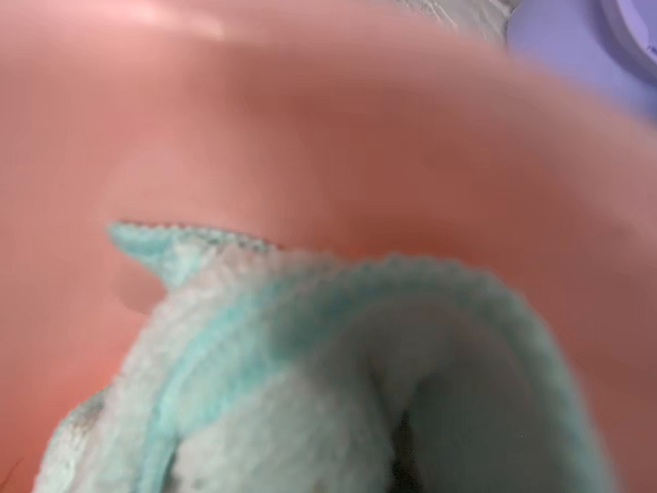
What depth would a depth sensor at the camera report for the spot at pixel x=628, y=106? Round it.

Its depth is about 29 centimetres.

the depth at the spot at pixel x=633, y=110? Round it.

The camera is 29 centimetres from the spot at pixel x=633, y=110.

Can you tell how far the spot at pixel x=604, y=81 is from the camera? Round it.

Close to 28 centimetres.

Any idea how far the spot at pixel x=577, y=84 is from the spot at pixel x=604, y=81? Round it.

Straight line: 2 centimetres.

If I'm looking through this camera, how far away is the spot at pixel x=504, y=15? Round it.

38 centimetres or so.

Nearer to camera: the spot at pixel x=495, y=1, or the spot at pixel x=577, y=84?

The spot at pixel x=577, y=84 is closest.

